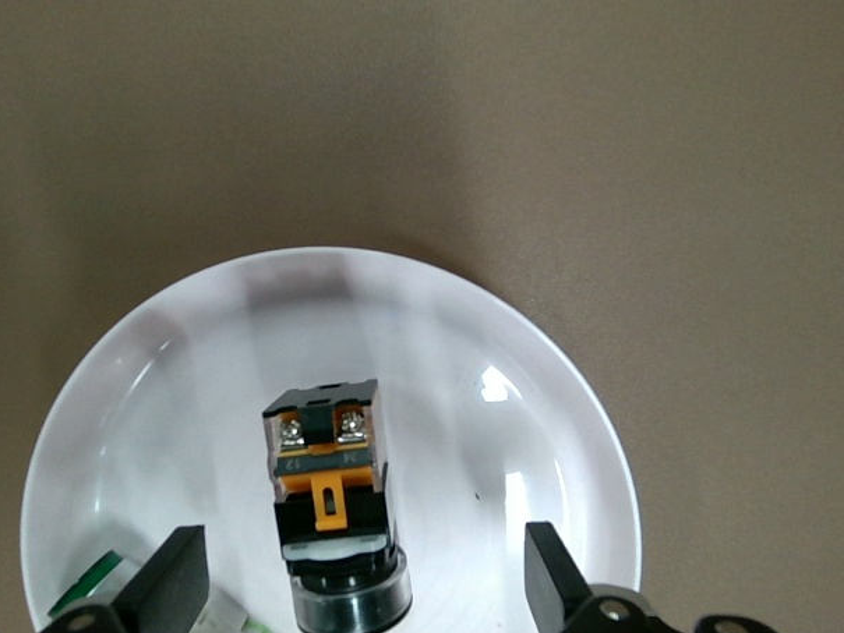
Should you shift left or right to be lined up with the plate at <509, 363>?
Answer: Right.
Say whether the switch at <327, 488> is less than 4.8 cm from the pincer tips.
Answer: Yep.
